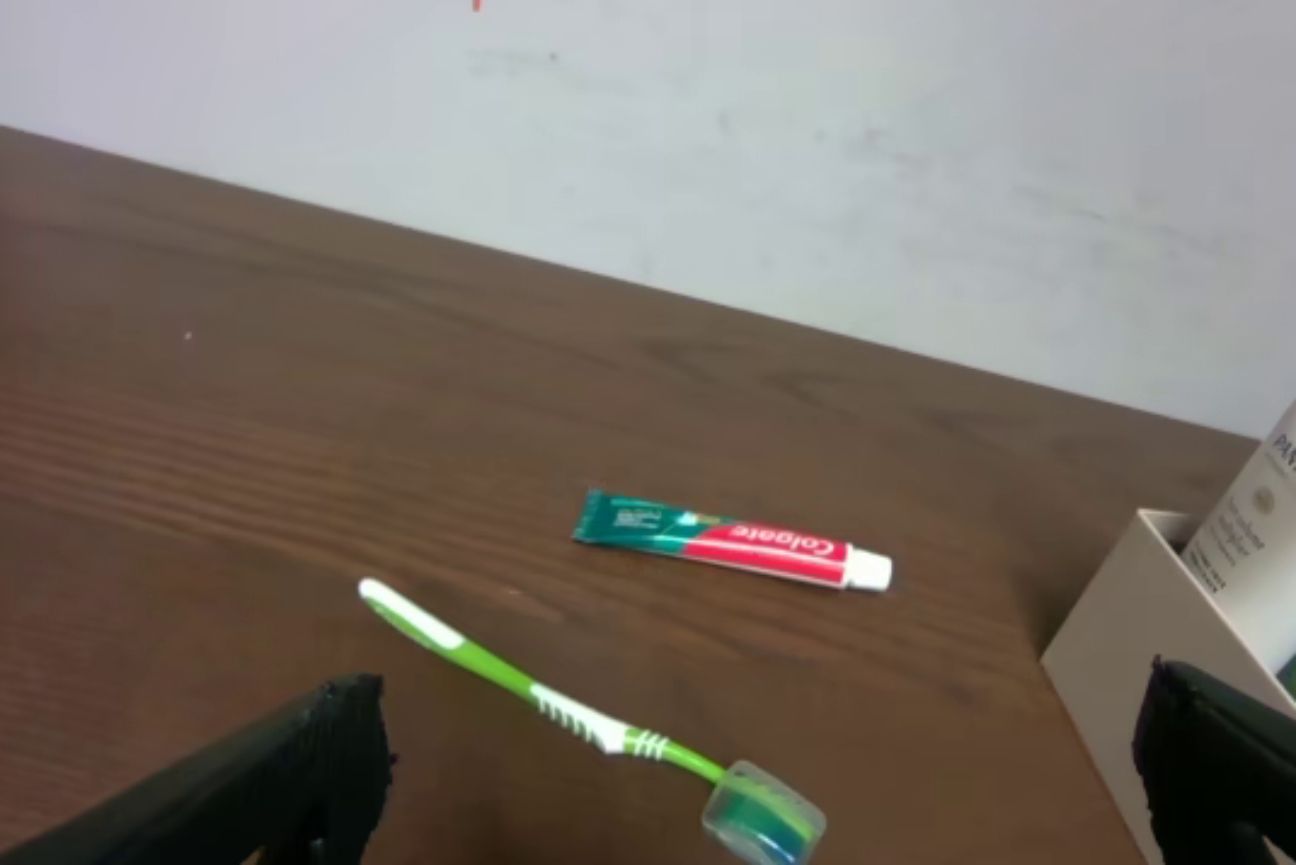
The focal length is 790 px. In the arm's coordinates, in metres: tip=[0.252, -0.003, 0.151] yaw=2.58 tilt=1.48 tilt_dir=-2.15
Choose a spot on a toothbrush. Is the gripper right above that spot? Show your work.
Toothbrush: pixel (585, 715)
Spot straight below the gripper: below the picture
Error right in the picture ≈ -0.014 m
Error up in the picture ≈ 0.119 m
Picture right, in the arm's axes = (cos(yaw), sin(yaw)) = (cos(2.58), sin(2.58)) = (-0.846, 0.533)
Picture up, in the arm's axes = (-sin(yaw), cos(yaw)) = (-0.533, -0.846)
Move = error right * picture right + error up * picture up = -0.014 * (-0.846, 0.533) + 0.119 * (-0.533, -0.846) = (-0.052, -0.108) m
Target = tip + move = (0.252, -0.003) + (-0.052, -0.108) = (0.200, -0.111) m
Distance to move = sqrt((-0.052)^2 + (-0.108)^2) = 0.120 m
Lined up (within 0.02 m)? 0.120 >= 0.02, so no
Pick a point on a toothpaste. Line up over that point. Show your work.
Toothpaste: pixel (730, 536)
Spot straight below the gripper: below the picture
Error right in the picture ≈ 0.034 m
Error up in the picture ≈ 0.222 m
Picture right, in the arm's axes = (cos(yaw), sin(yaw)) = (cos(2.58), sin(2.58)) = (-0.846, 0.533)
Picture up, in the arm's axes = (-sin(yaw), cos(yaw)) = (-0.533, -0.846)
Move = error right * picture right + error up * picture up = 0.034 * (-0.846, 0.533) + 0.222 * (-0.533, -0.846) = (-0.147, -0.170) m
Target = tip + move = (0.252, -0.003) + (-0.147, -0.170) = (0.105, -0.173) m
Distance to move = sqrt((-0.147)^2 + (-0.170)^2) = 0.225 m
Already lined up (within 0.02 m)? 0.225 >= 0.02, so no
